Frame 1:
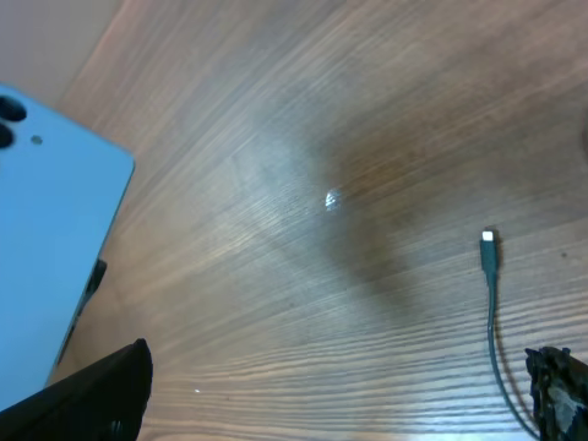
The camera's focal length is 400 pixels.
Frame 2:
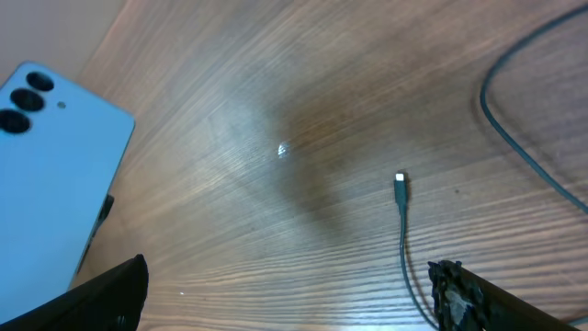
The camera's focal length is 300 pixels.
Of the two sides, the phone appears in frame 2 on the left.
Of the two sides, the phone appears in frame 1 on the left.
